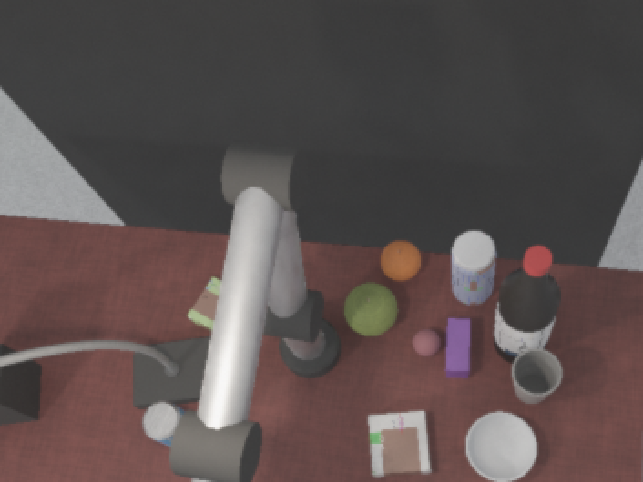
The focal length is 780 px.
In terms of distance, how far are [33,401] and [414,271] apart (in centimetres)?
61.3

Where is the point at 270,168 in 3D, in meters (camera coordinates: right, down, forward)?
(-0.053, -0.075, 0.828)

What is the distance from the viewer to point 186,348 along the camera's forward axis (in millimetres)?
1183

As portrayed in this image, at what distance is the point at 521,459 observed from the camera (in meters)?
1.051

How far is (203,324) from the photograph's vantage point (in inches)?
47.11

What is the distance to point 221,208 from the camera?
1.866 m

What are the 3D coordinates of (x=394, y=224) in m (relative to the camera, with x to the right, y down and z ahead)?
(0.166, -0.037, 1.786)

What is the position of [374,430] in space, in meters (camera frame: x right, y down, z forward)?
(0.074, 0.266, 1.082)

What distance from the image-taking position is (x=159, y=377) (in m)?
1.171

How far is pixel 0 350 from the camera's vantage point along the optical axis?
1.134 meters

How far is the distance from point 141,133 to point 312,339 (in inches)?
30.28

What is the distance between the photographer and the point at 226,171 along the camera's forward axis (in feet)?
2.754

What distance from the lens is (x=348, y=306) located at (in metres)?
1.133

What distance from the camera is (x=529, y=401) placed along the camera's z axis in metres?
1.062
